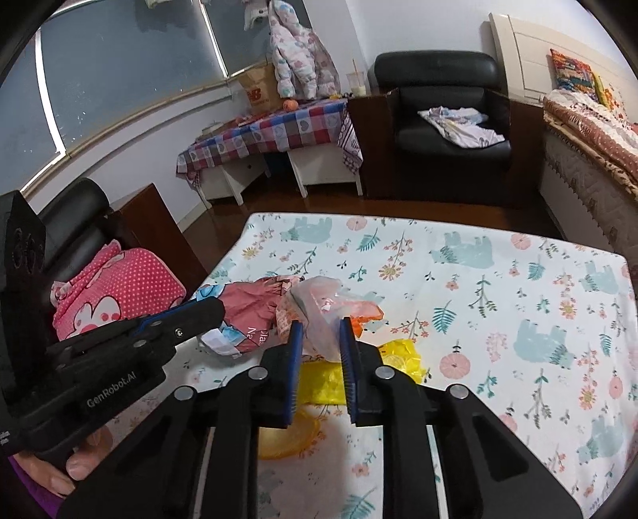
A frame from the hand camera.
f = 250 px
the surface at column 311, row 129 camera distance - 1092 mm
the surface at column 432, row 271 depth estimate - 208 mm
distance from camera to the surface at column 347, row 438 - 129 mm
